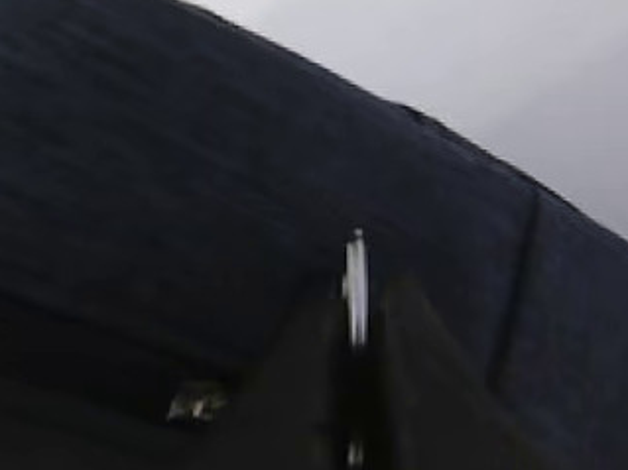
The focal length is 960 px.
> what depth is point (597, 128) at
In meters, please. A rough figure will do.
0.28m
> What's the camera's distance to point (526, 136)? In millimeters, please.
296mm
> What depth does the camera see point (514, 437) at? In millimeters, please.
84mm
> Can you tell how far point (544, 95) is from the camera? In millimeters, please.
298mm
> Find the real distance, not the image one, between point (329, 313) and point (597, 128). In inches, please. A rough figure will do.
8in
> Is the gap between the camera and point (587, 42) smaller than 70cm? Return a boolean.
True
